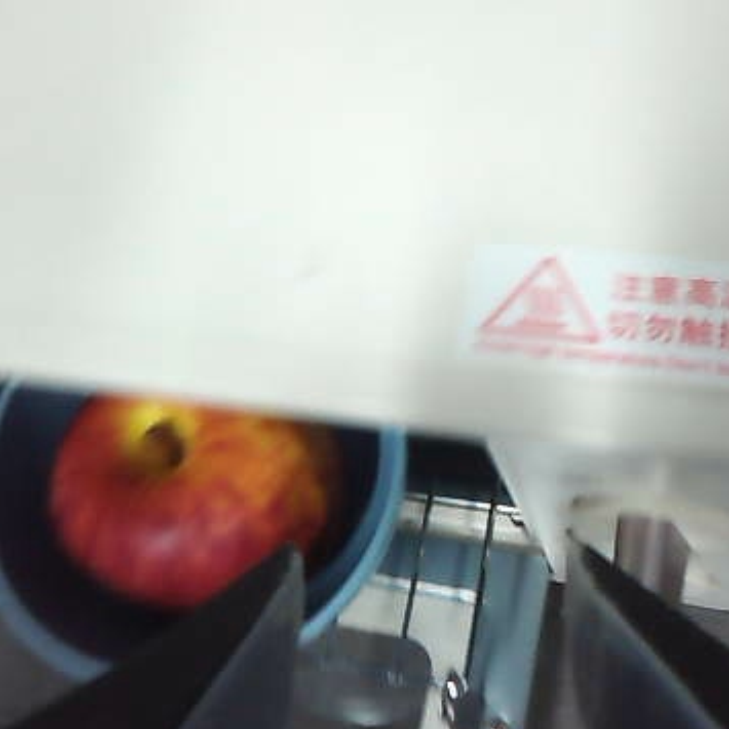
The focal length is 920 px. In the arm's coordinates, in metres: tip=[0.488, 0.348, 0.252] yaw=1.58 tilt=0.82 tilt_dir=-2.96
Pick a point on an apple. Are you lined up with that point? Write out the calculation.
Apple: at (175, 495)
Spot straight below the gripper: (544, 718)
Error right in the picture ≈ -0.083 m
Error up in the picture ≈ 0.041 m
Picture right, in the arm's axes = (cos(yaw), sin(yaw)) = (cos(1.58), sin(1.58)) = (-0.009, 1.000)
Picture up, in the arm's axes = (-sin(yaw), cos(yaw)) = (-1.000, -0.009)
Move = error right · picture right + error up · picture up = -0.083 · (-0.009, 1.000) + 0.041 · (-1.000, -0.009) = (-0.040, -0.083) m
New position = tip + move = (0.488, 0.348) + (-0.040, -0.083) = (0.448, 0.265) m
Length of the move = √((-0.040)² + (-0.083)²) = 0.092 m
Lined up (within 0.02 m)? 0.092 ≥ 0.02, so no
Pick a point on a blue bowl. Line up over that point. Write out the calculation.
Blue bowl: at (77, 623)
Spot straight below the gripper: (544, 718)
Error right in the picture ≈ -0.110 m
Error up in the picture ≈ 0.011 m
Picture right, in the arm's axes = (cos(yaw), sin(yaw)) = (cos(1.58), sin(1.58)) = (-0.009, 1.000)
Picture up, in the arm's axes = (-sin(yaw), cos(yaw)) = (-1.000, -0.009)
Move = error right · picture right + error up · picture up = -0.110 · (-0.009, 1.000) + 0.011 · (-1.000, -0.009) = (-0.010, -0.110) m
New position = tip + move = (0.488, 0.348) + (-0.010, -0.110) = (0.478, 0.238) m
Length of the move = √((-0.010)² + (-0.110)²) = 0.110 m
Already lined up (within 0.02 m)? 0.110 ≥ 0.02, so no
